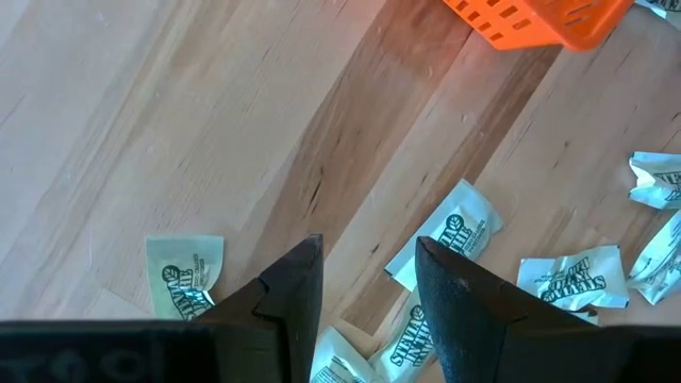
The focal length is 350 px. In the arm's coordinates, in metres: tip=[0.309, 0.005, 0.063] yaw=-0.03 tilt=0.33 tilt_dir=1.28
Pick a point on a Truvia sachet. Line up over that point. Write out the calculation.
Truvia sachet: at (655, 166)
Spot straight below the gripper: (351, 227)
Offset right in the image ≈ 0.162 m
Offset up in the image ≈ 0.031 m
Image right, in the arm's axes = (cos(yaw), sin(yaw)) = (cos(-0.03), sin(-0.03)) = (1.000, -0.030)
Image up, in the arm's axes = (-sin(yaw), cos(yaw)) = (0.030, 1.000)
Move = offset right × image right + offset up × image up = 0.162 × (1.000, -0.030) + 0.031 × (0.030, 1.000) = (0.163, 0.026) m
New position = tip + move = (0.309, 0.005) + (0.163, 0.026) = (0.472, 0.031) m
Length of the move = √(0.163² + 0.026²) = 0.165 m
Lined up before moving (within 0.02 m)? 0.165 ≥ 0.02, so no
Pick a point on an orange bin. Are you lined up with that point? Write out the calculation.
Orange bin: at (516, 22)
Spot straight below the gripper: (351, 227)
Offset right in the image ≈ 0.060 m
Offset up in the image ≈ 0.084 m
Image right, in the arm's axes = (cos(yaw), sin(yaw)) = (cos(-0.03), sin(-0.03)) = (1.000, -0.030)
Image up, in the arm's axes = (-sin(yaw), cos(yaw)) = (0.030, 1.000)
Move = offset right × image right + offset up × image up = 0.060 × (1.000, -0.030) + 0.084 × (0.030, 1.000) = (0.063, 0.082) m
New position = tip + move = (0.309, 0.005) + (0.063, 0.082) = (0.372, 0.087) m
Length of the move = √(0.063² + 0.082²) = 0.103 m
Lined up (within 0.02 m)? 0.103 ≥ 0.02, so no
